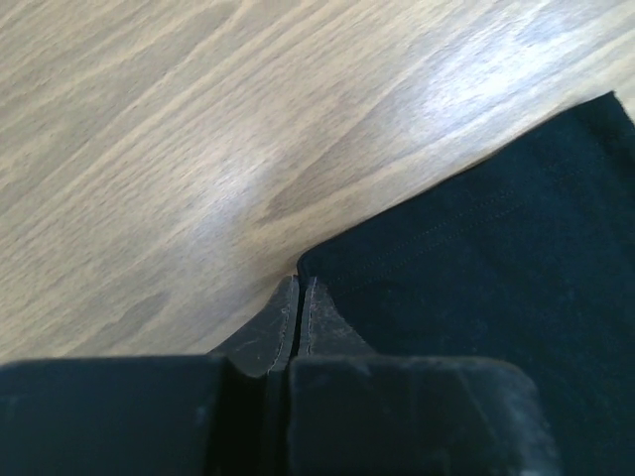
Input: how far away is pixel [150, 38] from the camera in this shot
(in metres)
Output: 0.144 m
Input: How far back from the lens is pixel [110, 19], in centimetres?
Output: 14.2 cm
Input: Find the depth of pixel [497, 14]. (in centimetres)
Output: 14.6 cm
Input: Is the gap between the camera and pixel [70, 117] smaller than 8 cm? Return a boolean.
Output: False
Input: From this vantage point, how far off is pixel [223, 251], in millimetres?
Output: 159 mm
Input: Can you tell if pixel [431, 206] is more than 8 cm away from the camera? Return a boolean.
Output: True
